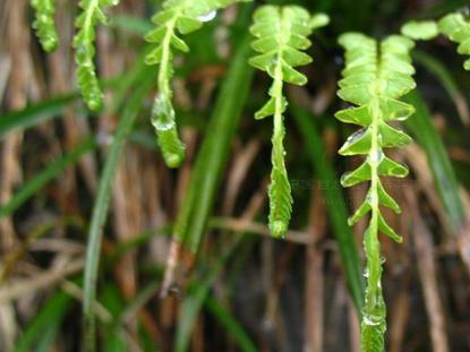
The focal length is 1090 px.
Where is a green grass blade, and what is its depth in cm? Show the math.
Location: (218, 139)
Edge pixels: (188, 250), (249, 3)
Span in the image = √((249 - 188)² + (250 - 3)²) = 254 px
Physical span ≈ 4.7 cm
Depth = focal length · physical span / span in the image = 1090 · 4.7 / 254 = 20.2 cm
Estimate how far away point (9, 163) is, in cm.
26.4
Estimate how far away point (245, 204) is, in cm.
25.7
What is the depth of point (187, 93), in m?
0.26
